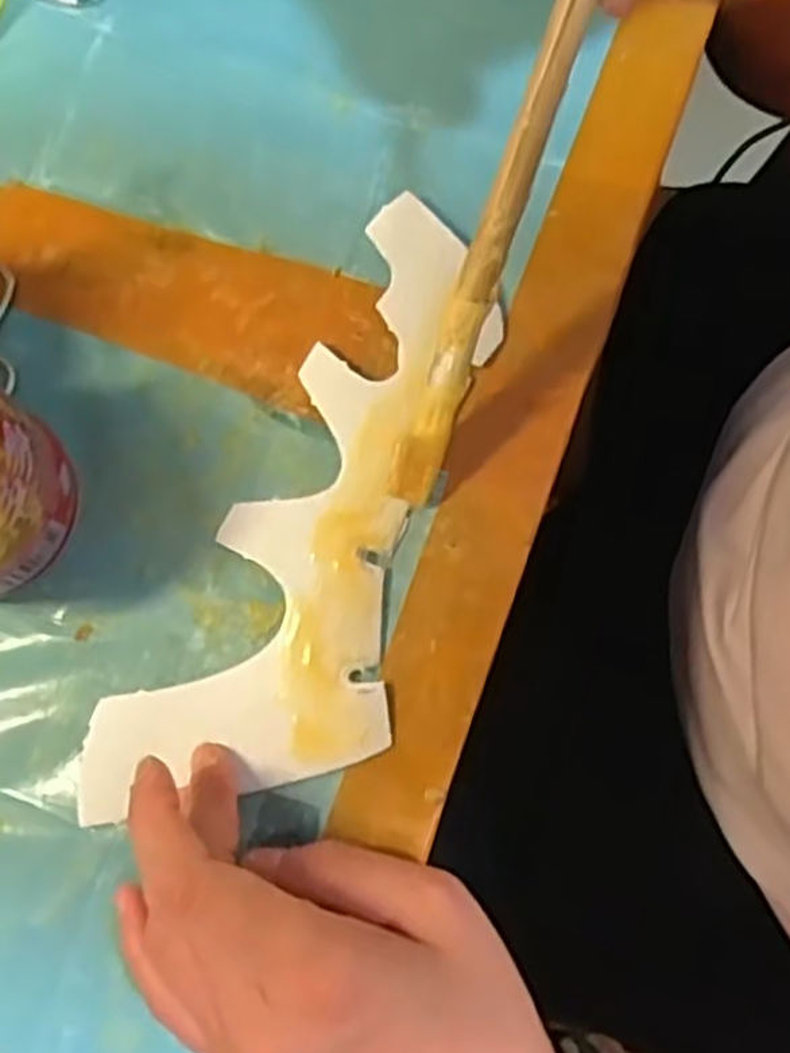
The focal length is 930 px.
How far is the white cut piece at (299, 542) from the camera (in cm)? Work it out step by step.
Edges: (430, 209), (81, 828)
Physical size ≈ 23.2 cm
Apparent size = √((430 − 81)² + (828 − 209)²) = 711 px
Depth = focal length × physical size / apparent size = 930 × 23.2 / 711 = 30.3 cm
